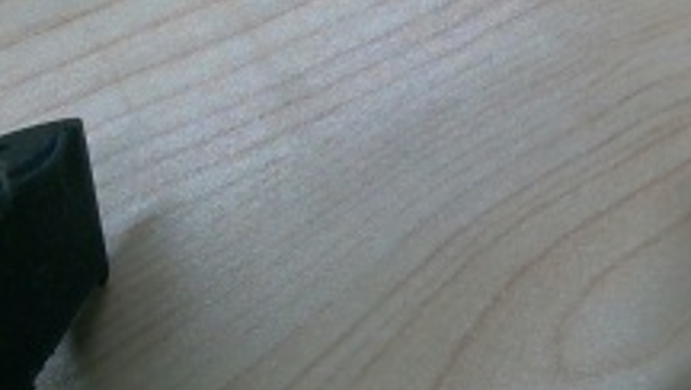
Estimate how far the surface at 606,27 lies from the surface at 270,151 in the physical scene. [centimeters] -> 5.5
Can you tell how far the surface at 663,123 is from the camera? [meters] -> 0.099
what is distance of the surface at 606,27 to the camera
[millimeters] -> 105
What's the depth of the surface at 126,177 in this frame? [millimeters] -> 101
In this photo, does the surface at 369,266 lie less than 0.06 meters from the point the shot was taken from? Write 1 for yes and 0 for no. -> 0
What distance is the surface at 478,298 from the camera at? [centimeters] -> 9.2
